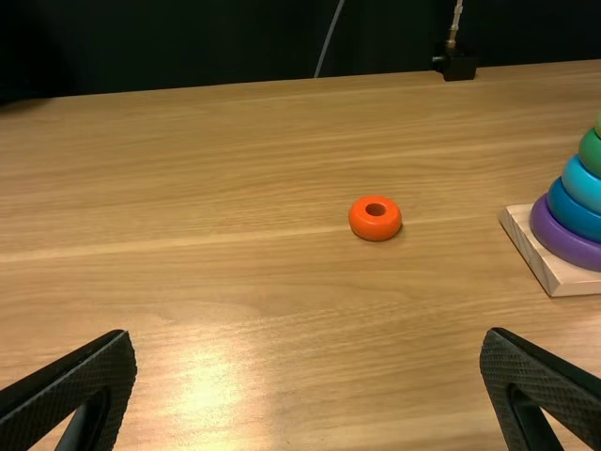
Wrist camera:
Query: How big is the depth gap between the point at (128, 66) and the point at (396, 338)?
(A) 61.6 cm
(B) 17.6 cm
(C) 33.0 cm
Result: (C)
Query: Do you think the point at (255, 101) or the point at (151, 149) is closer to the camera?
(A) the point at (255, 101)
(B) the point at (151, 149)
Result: (B)
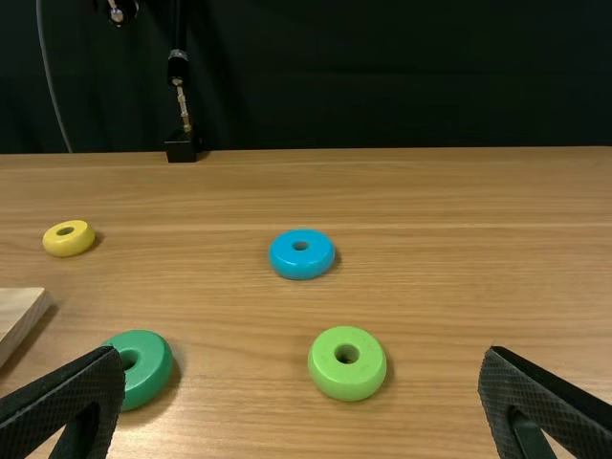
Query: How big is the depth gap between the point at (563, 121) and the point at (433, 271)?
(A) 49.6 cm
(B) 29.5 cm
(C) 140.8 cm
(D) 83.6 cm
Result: (B)
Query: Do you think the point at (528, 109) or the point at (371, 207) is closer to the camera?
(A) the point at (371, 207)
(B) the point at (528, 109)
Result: (A)
